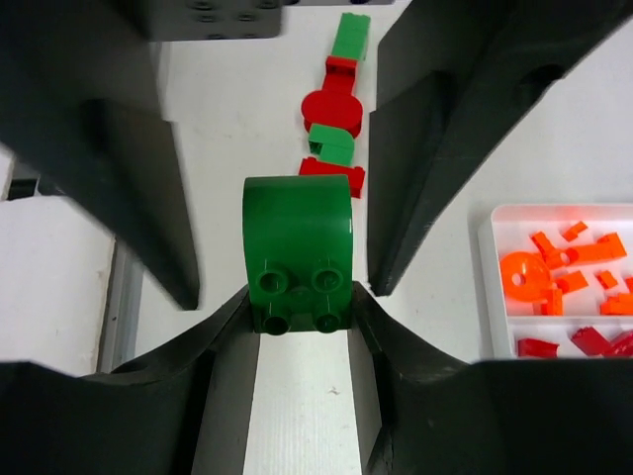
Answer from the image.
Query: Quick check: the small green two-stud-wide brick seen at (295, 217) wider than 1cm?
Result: Yep
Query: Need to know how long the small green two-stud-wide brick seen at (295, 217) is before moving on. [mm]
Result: About 49mm
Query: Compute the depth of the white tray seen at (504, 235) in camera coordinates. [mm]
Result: About 380mm
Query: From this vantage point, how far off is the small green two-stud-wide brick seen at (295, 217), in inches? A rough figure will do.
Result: About 4in
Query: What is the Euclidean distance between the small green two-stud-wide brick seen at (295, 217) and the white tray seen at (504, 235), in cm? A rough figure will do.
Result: About 33cm
